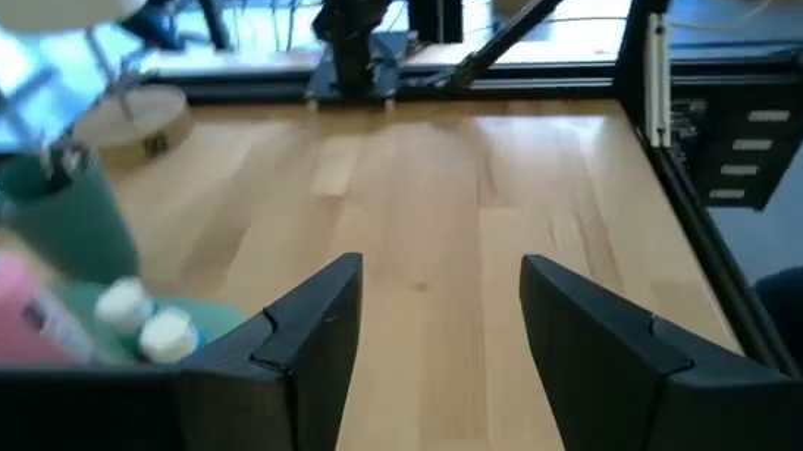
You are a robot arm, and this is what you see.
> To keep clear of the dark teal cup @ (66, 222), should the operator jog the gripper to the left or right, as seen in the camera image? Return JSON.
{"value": "right"}
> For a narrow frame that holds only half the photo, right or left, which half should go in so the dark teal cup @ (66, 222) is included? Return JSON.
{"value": "left"}
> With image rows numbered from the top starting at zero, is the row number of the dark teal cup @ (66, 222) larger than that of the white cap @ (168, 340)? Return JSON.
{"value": "no"}
